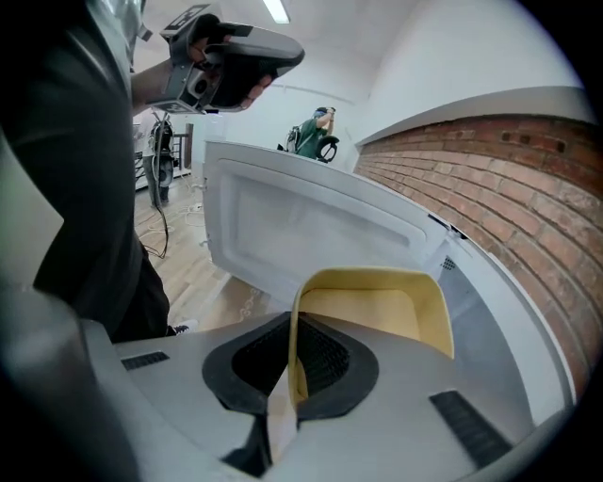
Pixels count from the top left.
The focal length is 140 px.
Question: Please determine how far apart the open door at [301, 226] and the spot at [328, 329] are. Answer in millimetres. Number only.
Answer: 130

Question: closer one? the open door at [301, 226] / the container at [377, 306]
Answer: container

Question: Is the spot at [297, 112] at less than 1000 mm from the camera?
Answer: No.

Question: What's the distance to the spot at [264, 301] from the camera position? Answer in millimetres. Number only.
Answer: 267

